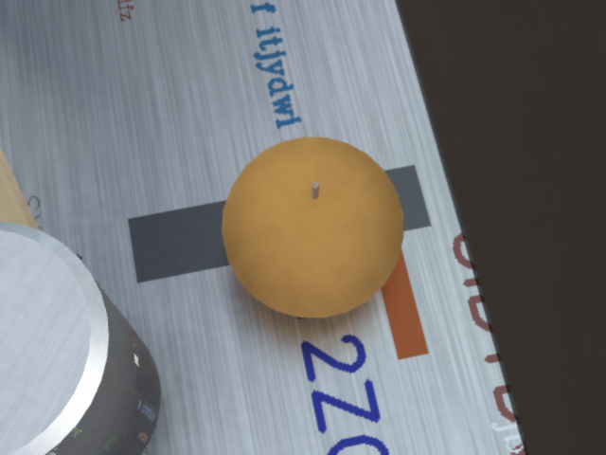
- Report the depth value at the spot at pixel 469,175.
- 84.7 cm
- Please estimate how far the spot at pixel 469,175 lies from the spot at pixel 398,181.
- 49.1 cm
- What's the depth to the spot at pixel 102,318?
- 24.1 cm
- distance camera the spot at pixel 371,270
- 30.8 cm
- What's the difference between how far the spot at pixel 274,252 is and how far the spot at pixel 65,377 is from the camera?
- 6.9 cm
- Need depth of the spot at pixel 398,181 from the camera.
- 37.3 cm
- The spot at pixel 59,323 is how far from the camera?
- 23.7 cm
